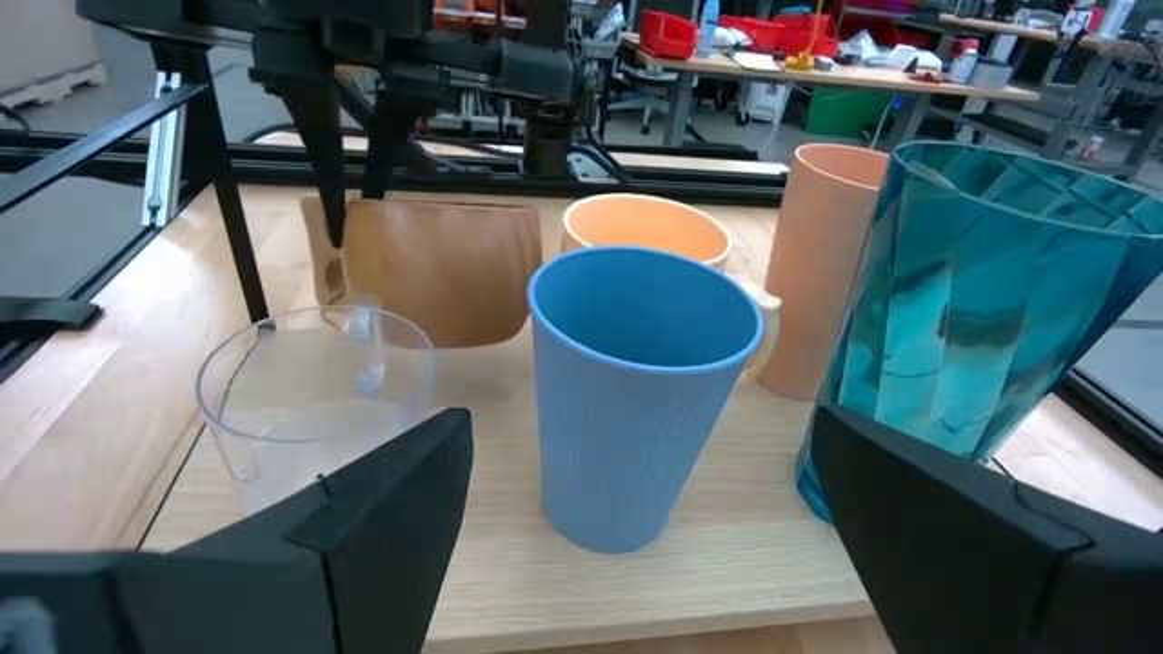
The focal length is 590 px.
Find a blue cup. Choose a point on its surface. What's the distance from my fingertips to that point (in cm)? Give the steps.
Where the fingertips would meet: pixel (642, 429), depth ≈ 10.9 cm
Blue cup: pixel (647, 324), depth ≈ 24.9 cm
Ahead = object depth - fingertip depth = 24.9 - 10.9 = 14.0 cm
Right of the fingertips ≈ 1.6 cm
Down from the fingertips ≈ -2.1 cm
Straight-line distance = √(ahead² + right² + down²) = √(14.0² + 1.6² + (-2.1)²) = 14.2 cm
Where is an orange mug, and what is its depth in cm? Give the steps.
Position in the image: (615, 218)
Edges: (563, 218), (731, 238)
Size in the image = √((731 - 563)² + (238 - 218)²) = 169 px
Actual size ≈ 8.6 cm
Distance = focal length · actual size / size in the image = 590 · 8.6 / 169 = 30.0 cm
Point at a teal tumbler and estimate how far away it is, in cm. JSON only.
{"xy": [1011, 260], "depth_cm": 17.5}
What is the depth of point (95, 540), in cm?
26.7
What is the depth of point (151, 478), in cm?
29.9
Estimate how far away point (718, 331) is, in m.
0.23
